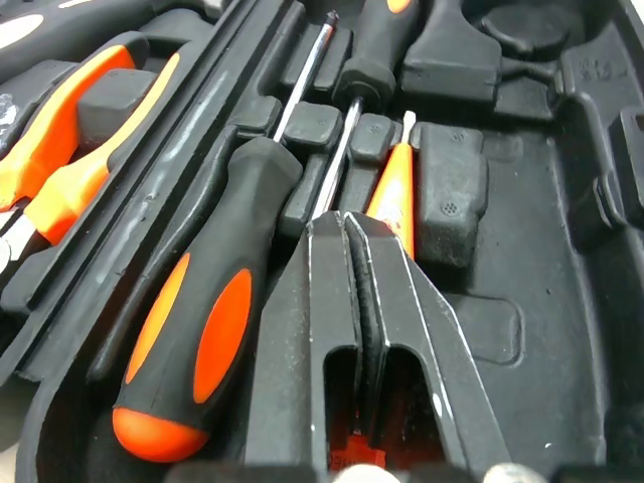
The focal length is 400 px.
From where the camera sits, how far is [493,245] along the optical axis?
120 mm

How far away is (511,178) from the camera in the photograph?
0.132m

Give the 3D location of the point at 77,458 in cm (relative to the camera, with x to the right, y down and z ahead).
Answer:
(-5.2, 4.6, 8.3)

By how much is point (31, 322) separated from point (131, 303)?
0.075 ft

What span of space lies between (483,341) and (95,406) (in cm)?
9.6

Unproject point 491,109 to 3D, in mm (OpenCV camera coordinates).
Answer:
(59, -45, 139)

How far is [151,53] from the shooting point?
168 mm

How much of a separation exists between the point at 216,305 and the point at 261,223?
0.027 metres

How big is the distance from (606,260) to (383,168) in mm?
66

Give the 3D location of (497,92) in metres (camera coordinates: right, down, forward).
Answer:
(0.060, -0.051, 0.138)

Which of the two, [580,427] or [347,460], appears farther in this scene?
[580,427]

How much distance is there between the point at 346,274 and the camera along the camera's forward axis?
0.217 ft

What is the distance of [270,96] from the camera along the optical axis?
13.4 centimetres

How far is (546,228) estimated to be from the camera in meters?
0.122

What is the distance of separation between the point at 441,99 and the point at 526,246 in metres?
0.059

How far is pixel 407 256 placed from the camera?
71 millimetres

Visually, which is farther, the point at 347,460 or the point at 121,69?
the point at 121,69

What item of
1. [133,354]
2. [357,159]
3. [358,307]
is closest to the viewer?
[358,307]

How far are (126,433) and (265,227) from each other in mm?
56

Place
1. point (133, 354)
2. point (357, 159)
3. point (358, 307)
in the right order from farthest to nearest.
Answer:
point (357, 159), point (133, 354), point (358, 307)

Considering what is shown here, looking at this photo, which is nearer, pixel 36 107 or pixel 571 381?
pixel 571 381

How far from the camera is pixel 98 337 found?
9.0 cm

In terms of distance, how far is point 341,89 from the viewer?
0.140 metres
